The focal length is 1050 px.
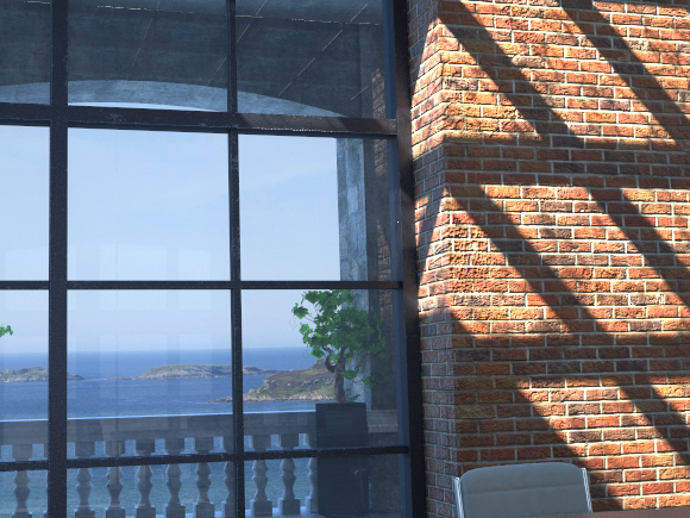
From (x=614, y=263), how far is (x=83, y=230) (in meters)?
2.62

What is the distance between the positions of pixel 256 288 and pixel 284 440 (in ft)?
2.49

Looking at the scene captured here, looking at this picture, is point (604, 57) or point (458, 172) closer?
point (458, 172)

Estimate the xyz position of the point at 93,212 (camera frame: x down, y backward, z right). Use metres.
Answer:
(-0.22, -5.03, -1.22)

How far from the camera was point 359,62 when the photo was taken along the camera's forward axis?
18.2 feet

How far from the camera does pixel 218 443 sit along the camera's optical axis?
510 cm

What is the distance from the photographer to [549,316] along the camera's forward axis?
5.19 meters

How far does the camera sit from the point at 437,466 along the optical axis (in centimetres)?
519

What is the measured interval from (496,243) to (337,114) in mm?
1079

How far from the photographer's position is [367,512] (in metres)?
5.30

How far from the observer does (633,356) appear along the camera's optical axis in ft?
17.4

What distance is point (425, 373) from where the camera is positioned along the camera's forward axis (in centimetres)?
533

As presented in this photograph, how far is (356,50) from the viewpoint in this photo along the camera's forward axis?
556 centimetres

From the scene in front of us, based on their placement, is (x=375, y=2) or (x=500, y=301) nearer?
(x=500, y=301)

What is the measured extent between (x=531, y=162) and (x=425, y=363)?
1.13m

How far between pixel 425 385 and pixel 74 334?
5.74ft

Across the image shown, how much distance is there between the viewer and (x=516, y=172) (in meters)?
5.23

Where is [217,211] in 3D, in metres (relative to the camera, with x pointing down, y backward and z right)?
(-0.24, -5.23, -0.64)

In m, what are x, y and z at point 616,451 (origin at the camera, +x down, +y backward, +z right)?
(0.94, -5.22, 1.32)

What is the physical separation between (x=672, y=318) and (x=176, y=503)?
8.62 feet
